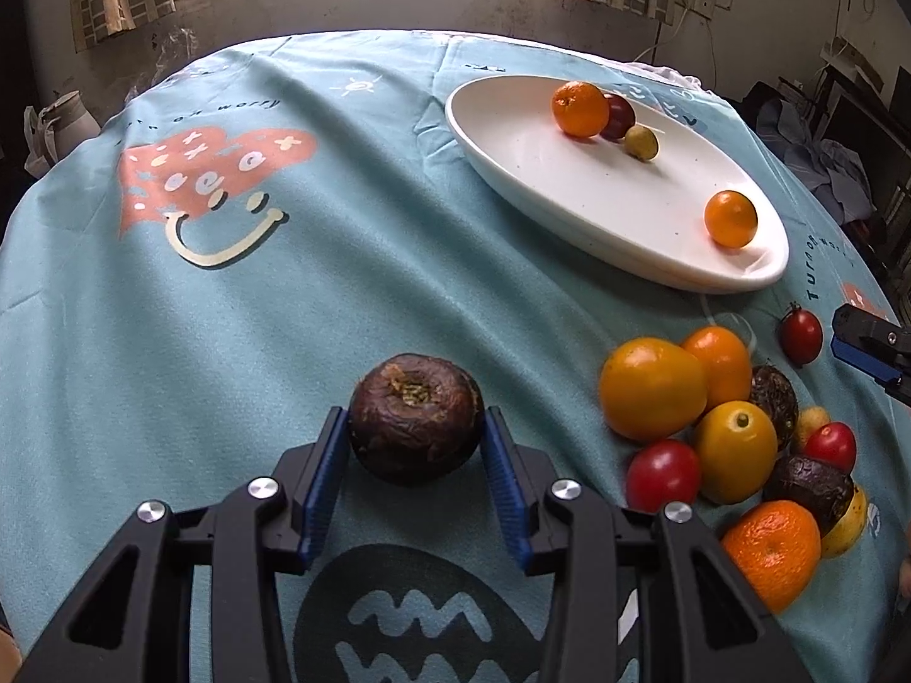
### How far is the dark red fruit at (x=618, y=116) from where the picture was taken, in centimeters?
25.0 cm.

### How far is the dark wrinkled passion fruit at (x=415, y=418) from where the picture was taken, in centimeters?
10.5 cm.

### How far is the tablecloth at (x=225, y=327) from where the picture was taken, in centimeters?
14.7 cm.

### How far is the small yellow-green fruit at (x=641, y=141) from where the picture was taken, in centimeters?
23.9 cm.

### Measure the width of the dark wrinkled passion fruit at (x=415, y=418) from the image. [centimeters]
4.0 cm.

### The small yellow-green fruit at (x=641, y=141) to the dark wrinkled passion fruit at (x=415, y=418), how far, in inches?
10.8 in.

